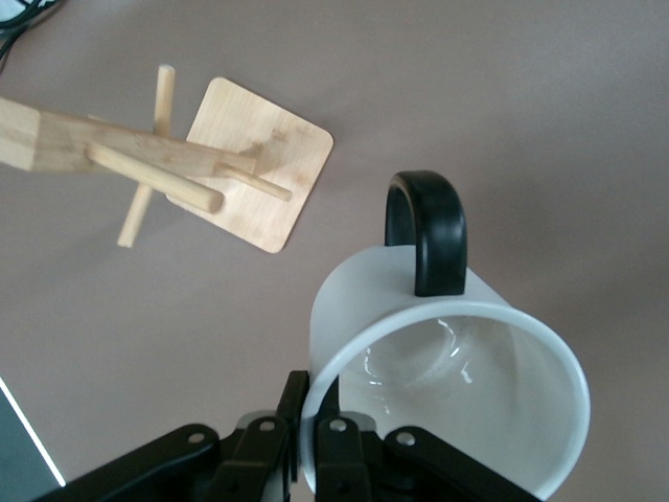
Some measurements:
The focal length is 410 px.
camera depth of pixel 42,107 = 0.505 meters
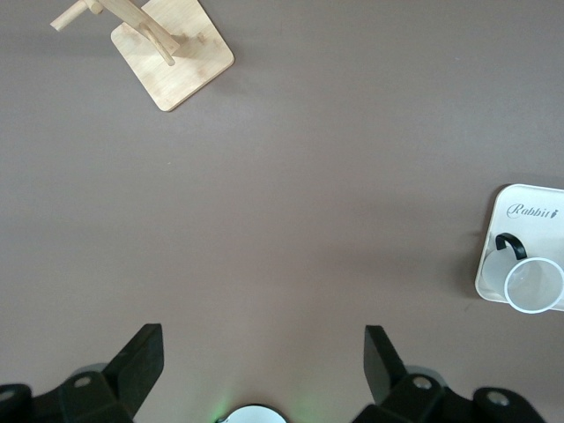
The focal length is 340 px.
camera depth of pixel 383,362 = 0.119 meters
